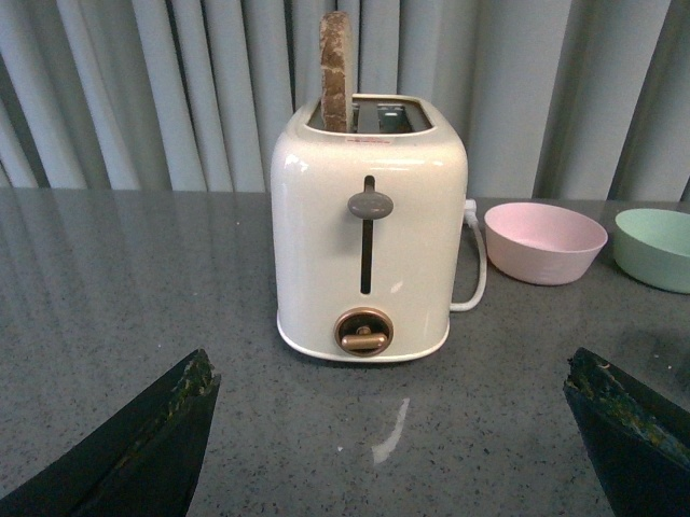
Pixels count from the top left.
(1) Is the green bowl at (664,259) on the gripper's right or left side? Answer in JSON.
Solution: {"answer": "right"}
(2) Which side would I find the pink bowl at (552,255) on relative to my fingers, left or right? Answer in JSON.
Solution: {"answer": "right"}
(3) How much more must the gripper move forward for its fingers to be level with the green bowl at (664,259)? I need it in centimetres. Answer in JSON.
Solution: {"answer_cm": 26.3}
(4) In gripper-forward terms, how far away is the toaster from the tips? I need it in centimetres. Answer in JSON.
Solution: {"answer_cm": 13.5}
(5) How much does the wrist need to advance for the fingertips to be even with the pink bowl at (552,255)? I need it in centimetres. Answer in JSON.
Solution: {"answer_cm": 26.0}
